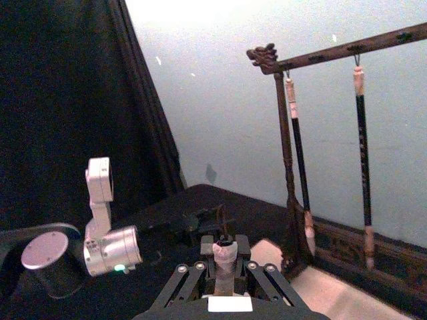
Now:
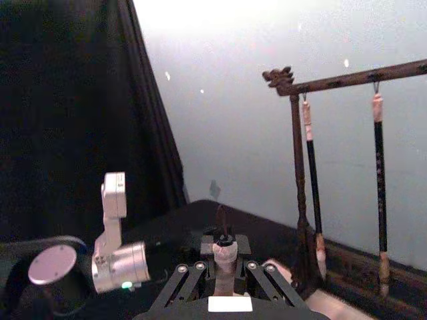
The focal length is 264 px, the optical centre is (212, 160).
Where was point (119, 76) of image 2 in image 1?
[109, 63]
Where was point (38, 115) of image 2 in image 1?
[29, 106]
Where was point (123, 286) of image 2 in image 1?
[116, 268]
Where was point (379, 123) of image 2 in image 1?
[361, 96]
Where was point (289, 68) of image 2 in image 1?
[272, 45]
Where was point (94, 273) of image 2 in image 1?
[86, 257]
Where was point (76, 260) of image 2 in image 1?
[68, 245]
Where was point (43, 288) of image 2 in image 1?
[37, 272]
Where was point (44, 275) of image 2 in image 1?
[37, 260]
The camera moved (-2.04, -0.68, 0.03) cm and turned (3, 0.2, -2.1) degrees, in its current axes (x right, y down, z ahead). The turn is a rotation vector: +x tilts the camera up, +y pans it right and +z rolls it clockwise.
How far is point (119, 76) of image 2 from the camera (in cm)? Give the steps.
Match in image 1: (109, 63)
Lens distortion: small
With the camera's turn undone = (109, 63) rotated by (-3, -0.2, 2.1) degrees = (113, 75)
Parallax in x = 113 − 119 = -6 px, too small to triangulate
Estimated depth ≈ 91.0 cm
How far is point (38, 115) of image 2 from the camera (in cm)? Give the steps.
Match in image 1: (29, 106)
Lens distortion: small
With the camera's turn undone = (29, 106) rotated by (-3, -0.2, 2.1) degrees = (31, 114)
Parallax in x = 31 − 38 = -7 px, too small to triangulate
Estimated depth ≈ 77.2 cm
